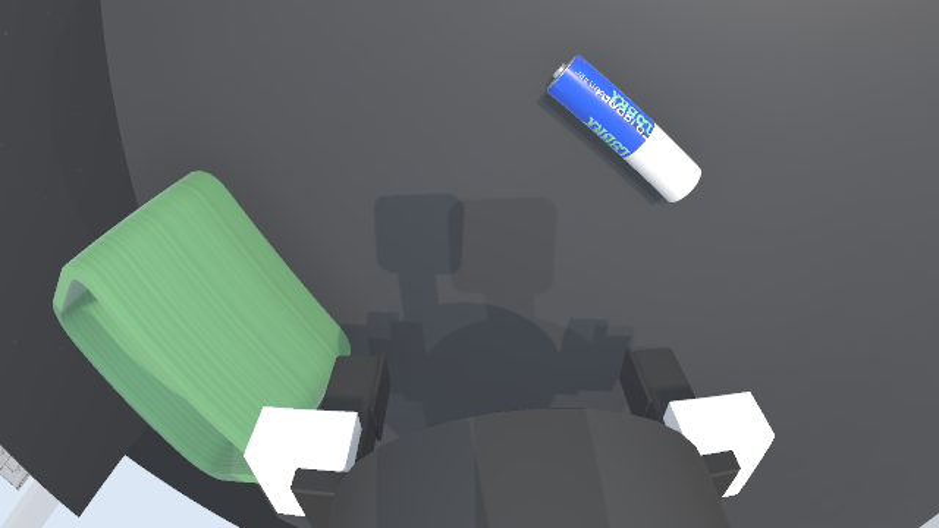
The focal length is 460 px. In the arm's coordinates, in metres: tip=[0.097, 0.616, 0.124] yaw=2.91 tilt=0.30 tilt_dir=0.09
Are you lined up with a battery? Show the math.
Battery: at (624, 128)
Spot straight below the gripper: (538, 260)
Offset right in the picture: about 0.023 m
Offset up in the picture: about 0.058 m
Picture right, in the arm's axes = (cos(yaw), sin(yaw)) = (cos(2.91), sin(2.91)) = (-0.973, 0.230)
Picture up, in the arm's axes = (-sin(yaw), cos(yaw)) = (-0.230, -0.973)
Move = offset right * picture right + offset up * picture up = 0.023 * (-0.973, 0.230) + 0.058 * (-0.230, -0.973) = (-0.036, -0.051) m
Target = tip + move = (0.097, 0.616) + (-0.036, -0.051) = (0.061, 0.565) m
Distance to move = sqrt((-0.036)^2 + (-0.051)^2) = 0.062 m
Lined up (within 0.02 m)? 0.062 >= 0.02, so no
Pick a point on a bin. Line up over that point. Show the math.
Bin: at (198, 323)
Spot straight below the gripper: (538, 260)
Offset right in the picture: about -0.122 m
Offset up in the picture: about -0.014 m
Picture right, in the arm's axes = (cos(yaw), sin(yaw)) = (cos(2.91), sin(2.91)) = (-0.973, 0.230)
Picture up, in the arm's axes = (-sin(yaw), cos(yaw)) = (-0.230, -0.973)
Move = offset right * picture right + offset up * picture up = -0.122 * (-0.973, 0.230) + (-0.014) * (-0.230, -0.973) = (0.122, -0.014) m
Target = tip + move = (0.097, 0.616) + (0.122, -0.014) = (0.219, 0.602) m
Distance to move = sqrt(0.122^2 + (-0.014)^2) = 0.123 m
Lined up already (within 0.02 m)? 0.123 >= 0.02, so no
